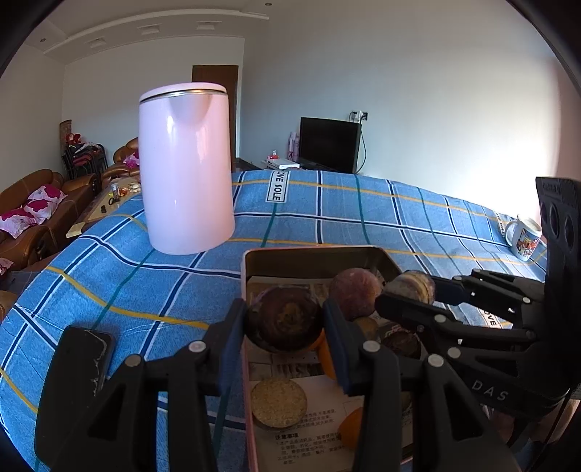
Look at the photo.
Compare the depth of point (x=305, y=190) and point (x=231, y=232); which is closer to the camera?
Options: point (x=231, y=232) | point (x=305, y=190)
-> point (x=231, y=232)
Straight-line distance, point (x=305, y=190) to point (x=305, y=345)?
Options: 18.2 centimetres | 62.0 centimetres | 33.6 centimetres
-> 33.6 centimetres
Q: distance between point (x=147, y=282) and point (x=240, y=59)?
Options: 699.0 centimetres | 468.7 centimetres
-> 468.7 centimetres
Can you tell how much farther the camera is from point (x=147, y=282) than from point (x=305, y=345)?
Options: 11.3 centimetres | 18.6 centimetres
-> 11.3 centimetres
